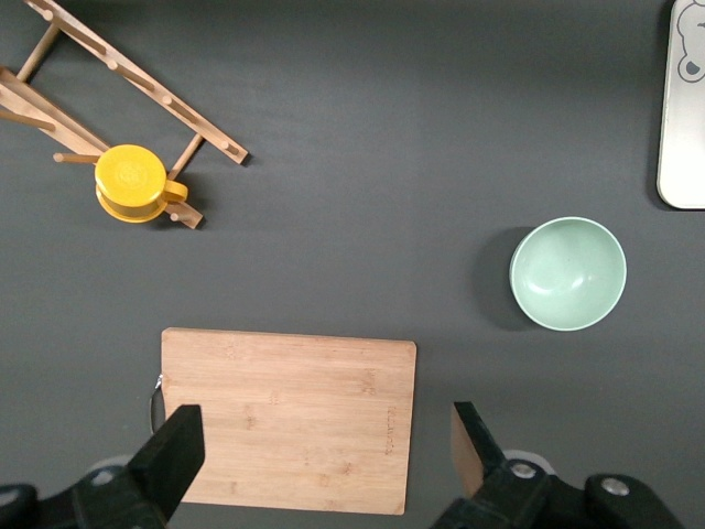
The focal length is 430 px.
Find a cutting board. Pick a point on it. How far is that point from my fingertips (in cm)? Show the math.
Where the fingertips would meet: pixel (329, 430), depth ≈ 16.4 cm
Cutting board: pixel (306, 413), depth ≈ 56.3 cm
Forward = object depth − fingertip depth = 56.3 − 16.4 = 39.9 cm
Right of the fingertips ≈ -5.5 cm
Down from the fingertips ≈ 12.9 cm
Distance = √(forward² + right² + down²) = √(39.9² + (-5.5)² + 12.9²) = 42.3 cm
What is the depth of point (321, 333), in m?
0.563
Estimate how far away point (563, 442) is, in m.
0.574
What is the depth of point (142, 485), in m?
0.111
